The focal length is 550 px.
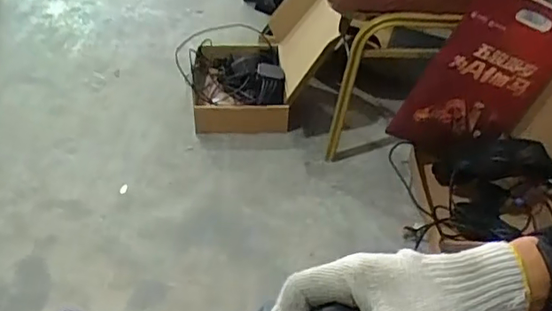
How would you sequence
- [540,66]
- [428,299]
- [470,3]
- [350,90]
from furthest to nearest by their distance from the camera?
[350,90] > [540,66] > [470,3] > [428,299]

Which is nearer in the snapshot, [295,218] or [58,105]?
[295,218]

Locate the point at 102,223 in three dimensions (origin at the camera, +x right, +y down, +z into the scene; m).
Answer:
(-0.366, 0.144, 1.156)

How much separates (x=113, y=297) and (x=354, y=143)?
0.698m

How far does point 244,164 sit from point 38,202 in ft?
1.506

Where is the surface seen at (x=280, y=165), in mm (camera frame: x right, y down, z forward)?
(11, 23, 1315)

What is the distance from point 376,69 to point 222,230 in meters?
0.524

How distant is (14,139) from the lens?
4.187 feet

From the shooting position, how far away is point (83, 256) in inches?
43.50

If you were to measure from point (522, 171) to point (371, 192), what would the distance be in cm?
32.5

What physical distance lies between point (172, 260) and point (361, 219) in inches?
16.48

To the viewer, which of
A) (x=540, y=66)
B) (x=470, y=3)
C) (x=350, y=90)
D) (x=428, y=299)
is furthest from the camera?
(x=350, y=90)

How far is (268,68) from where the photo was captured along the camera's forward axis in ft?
4.443

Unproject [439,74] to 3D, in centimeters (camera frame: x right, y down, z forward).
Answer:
(35.3, -17.4, 118.4)

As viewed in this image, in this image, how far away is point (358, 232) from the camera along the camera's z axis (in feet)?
3.907

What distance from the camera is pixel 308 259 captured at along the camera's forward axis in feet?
3.717

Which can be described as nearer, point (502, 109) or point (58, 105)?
point (502, 109)

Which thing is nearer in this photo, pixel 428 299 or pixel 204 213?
pixel 428 299

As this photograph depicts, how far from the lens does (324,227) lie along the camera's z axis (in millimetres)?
1172

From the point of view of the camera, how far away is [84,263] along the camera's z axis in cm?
110.1

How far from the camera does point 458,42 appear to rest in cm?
112.9

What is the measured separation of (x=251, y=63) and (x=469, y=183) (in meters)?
0.599

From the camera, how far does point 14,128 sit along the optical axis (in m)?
1.308
